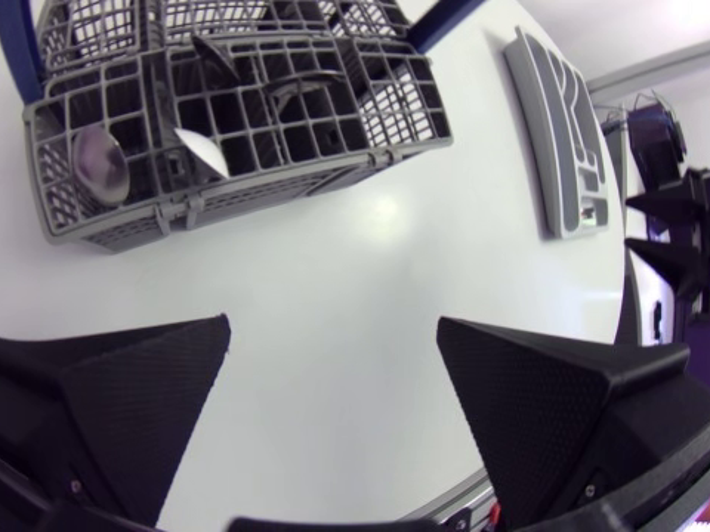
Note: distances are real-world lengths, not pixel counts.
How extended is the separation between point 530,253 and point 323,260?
0.31m

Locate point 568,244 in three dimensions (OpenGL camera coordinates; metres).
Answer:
(0.374, 0.030, -0.499)

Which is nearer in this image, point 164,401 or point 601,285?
point 164,401

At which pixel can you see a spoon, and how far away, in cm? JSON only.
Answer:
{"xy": [96, 155], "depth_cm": 8.0}

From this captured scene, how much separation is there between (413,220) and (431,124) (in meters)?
0.15

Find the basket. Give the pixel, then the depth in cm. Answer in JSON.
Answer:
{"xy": [244, 186], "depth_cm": 12.7}

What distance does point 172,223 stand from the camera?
0.640 ft

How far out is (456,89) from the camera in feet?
1.22

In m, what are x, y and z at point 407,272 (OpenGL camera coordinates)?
(0.050, -0.007, -0.314)

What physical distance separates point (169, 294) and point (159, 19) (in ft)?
0.58

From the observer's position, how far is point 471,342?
0.09 m

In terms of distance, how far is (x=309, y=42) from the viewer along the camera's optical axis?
14.0 centimetres

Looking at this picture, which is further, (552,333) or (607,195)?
(607,195)

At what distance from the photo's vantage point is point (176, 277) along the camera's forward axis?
0.21 metres

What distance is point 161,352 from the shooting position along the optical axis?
64mm

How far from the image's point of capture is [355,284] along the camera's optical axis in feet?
0.94

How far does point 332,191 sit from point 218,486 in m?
0.27

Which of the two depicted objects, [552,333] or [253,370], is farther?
[552,333]

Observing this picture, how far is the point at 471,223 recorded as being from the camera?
14.33 inches
